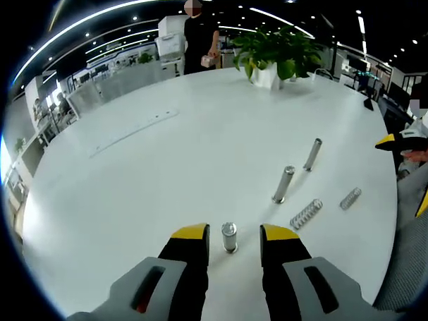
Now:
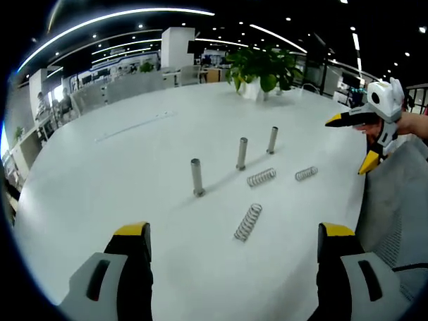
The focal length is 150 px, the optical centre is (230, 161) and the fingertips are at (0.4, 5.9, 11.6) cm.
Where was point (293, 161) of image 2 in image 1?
[335, 182]
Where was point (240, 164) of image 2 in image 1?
[278, 195]
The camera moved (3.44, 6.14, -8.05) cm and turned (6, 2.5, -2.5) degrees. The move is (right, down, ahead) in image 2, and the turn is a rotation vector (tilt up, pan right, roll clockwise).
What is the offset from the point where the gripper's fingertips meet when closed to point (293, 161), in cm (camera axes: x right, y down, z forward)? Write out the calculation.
Match in image 1: (335, 182)
Lens distortion: too large to triangulate
Depth by eye ≈ 29.7 cm
Right of the camera ≈ 13.3 cm
Down from the camera ≈ 0.0 cm
Offset = (right, down, depth) - fingertips = (13.3, 0.0, 29.7) - (0.4, 5.9, 11.6) = (12.9, -5.9, 18.1) cm
Would the fingertips close on that exact spot? no
